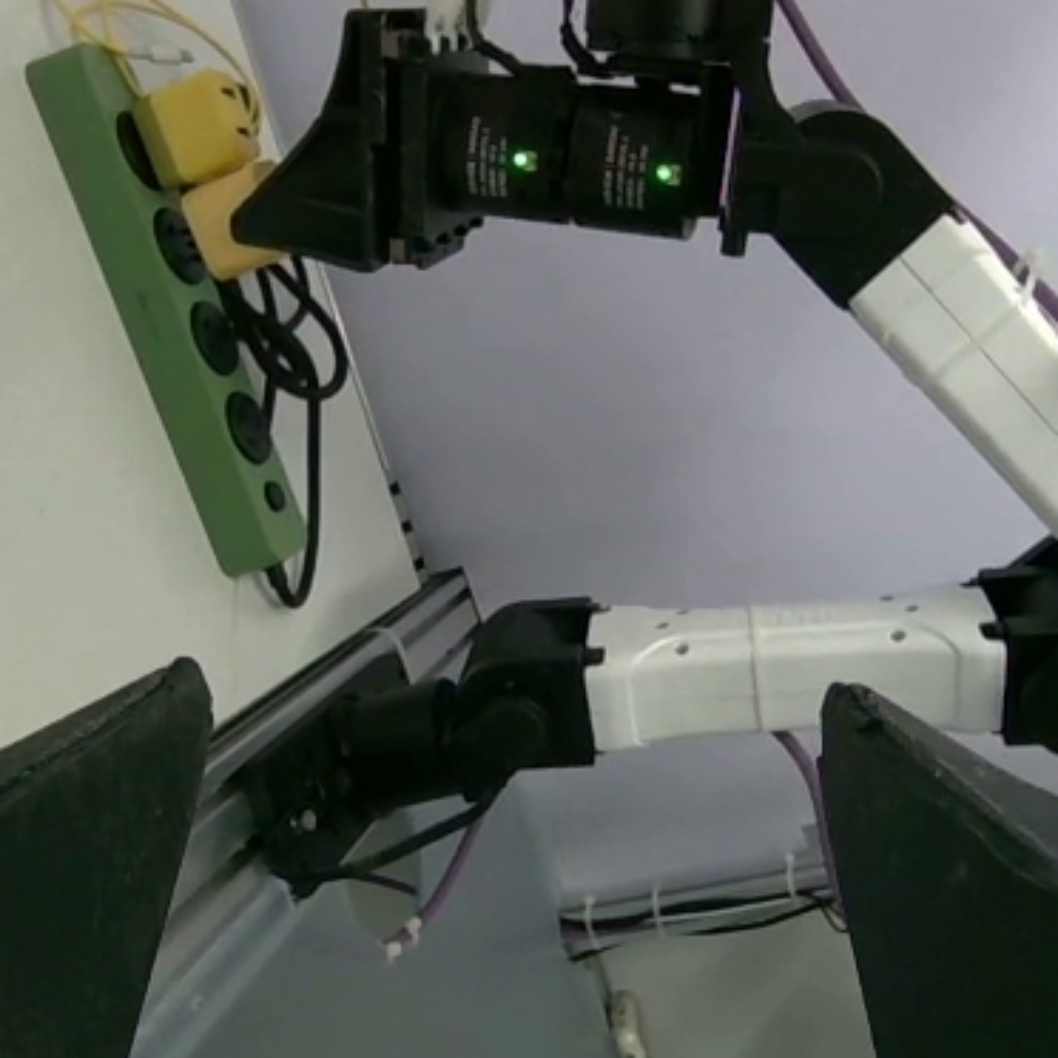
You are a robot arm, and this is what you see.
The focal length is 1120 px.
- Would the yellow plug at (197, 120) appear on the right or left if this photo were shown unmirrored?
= left
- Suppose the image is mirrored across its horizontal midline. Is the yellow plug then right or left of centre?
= left
